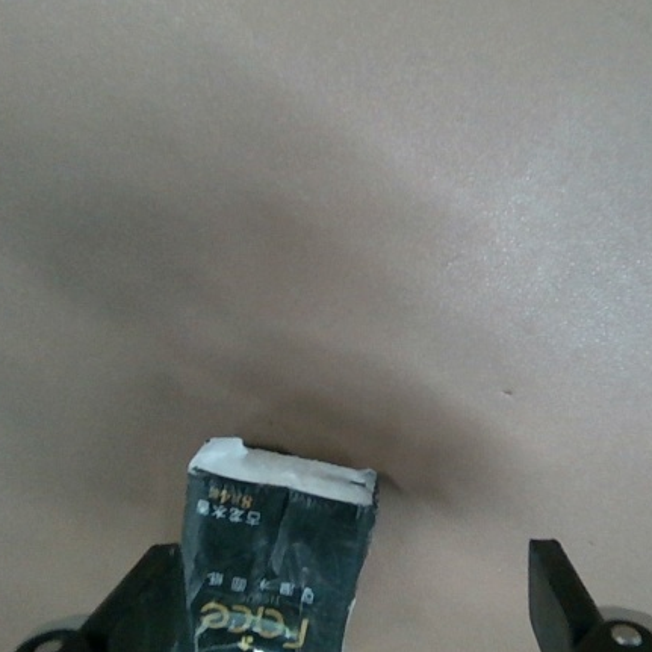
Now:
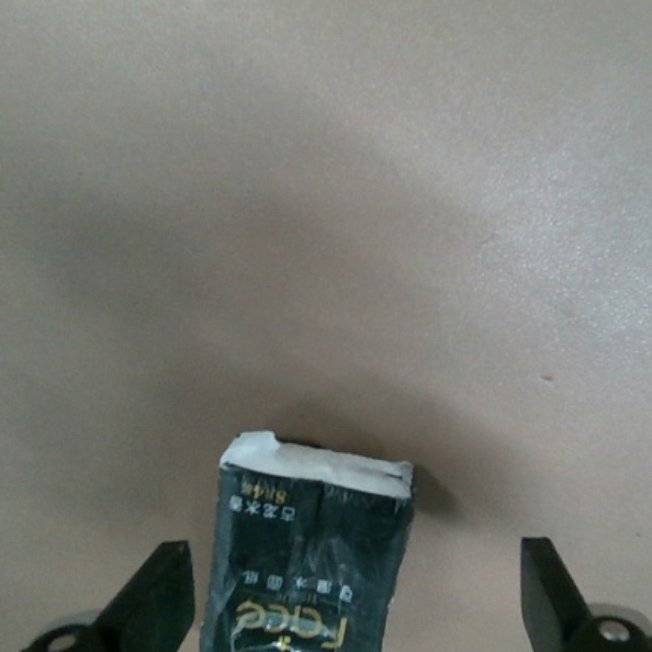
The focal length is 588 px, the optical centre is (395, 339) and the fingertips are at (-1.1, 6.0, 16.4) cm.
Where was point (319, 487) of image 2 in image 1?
[284, 493]
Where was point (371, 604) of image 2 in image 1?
[332, 606]
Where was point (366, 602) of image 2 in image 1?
[327, 604]
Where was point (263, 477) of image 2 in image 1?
[231, 482]
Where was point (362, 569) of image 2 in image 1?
[323, 573]
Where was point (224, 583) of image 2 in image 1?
[190, 584]
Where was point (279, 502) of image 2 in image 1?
[244, 507]
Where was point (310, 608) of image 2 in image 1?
[273, 610]
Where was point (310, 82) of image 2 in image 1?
[302, 86]
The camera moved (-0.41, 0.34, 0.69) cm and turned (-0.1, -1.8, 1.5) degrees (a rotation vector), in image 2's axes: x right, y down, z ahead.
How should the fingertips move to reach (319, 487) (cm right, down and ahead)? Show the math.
Match in image 1: (284, 493)
Lens distortion: small
With the camera's turn undone = (284, 493) rotated by (0.1, 1.8, -1.5) degrees = (307, 494)
Parallax in x = 307 − 319 = -12 px
Pixels from centre = 307 − 395 = -88 px
Depth = (focal length × move right − pixels from centre × move ahead) ÷ parallax = (588 × (-0.41) − (-88) × 0.69) ÷ (-12) = (-241.08 − (-60.72)) ÷ (-12) = -180.36 ÷ (-12) = 15.0 cm
Right of the camera = (x − centre x) × depth ÷ focal length = (319 − 395) × 15.0 ÷ 588 = -1.9 cm
Down from the camera = (y − centre y) × depth ÷ focal length = (487 − 339) × 15.0 ÷ 588 = 3.8 cm
Offset = (right, down, depth) − fingertips = (-1.9, 3.8, 15.0) − (-1.1, 6.0, 16.4) = (-0.8, -2.2, -1.4) cm
Between the fingers? no
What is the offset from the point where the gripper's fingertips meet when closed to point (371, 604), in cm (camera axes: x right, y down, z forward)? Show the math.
Match in image 1: (332, 606)
Lens distortion: small
With the camera's turn undone = (332, 606) rotated by (0.1, 1.8, -1.5) degrees = (358, 605)
Parallax in x = 358 − 371 = -13 px
Pixels from centre = 358 − 395 = -37 px
Depth = (focal length × move right − pixels from centre × move ahead) ÷ parallax = (588 × (-0.41) − (-37) × 0.69) ÷ (-13) = (-241.08 − (-25.53)) ÷ (-13) = -215.55 ÷ (-13) = 16.6 cm
Right of the camera = (x − centre x) × depth ÷ focal length = (371 − 395) × 16.6 ÷ 588 = -0.7 cm
Down from the camera = (y − centre y) × depth ÷ focal length = (604 − 339) × 16.6 ÷ 588 = 7.5 cm
Offset = (right, down, depth) − fingertips = (-0.7, 7.5, 16.6) − (-1.1, 6.0, 16.4) = (0.4, 1.5, 0.2) cm
Between the fingers? maybe
